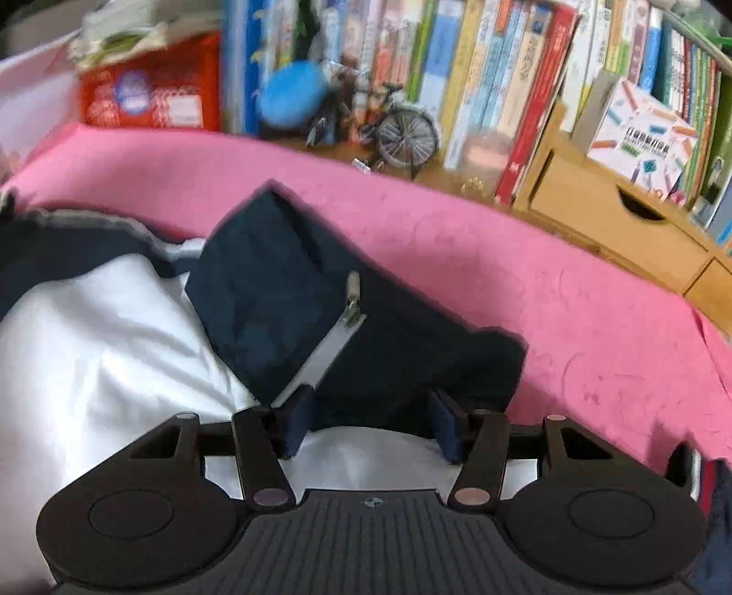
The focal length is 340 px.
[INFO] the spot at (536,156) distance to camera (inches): 10.8
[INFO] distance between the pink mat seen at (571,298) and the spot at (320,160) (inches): 10.6
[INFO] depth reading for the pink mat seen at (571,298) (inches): 9.7
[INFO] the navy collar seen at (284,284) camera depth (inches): 6.9
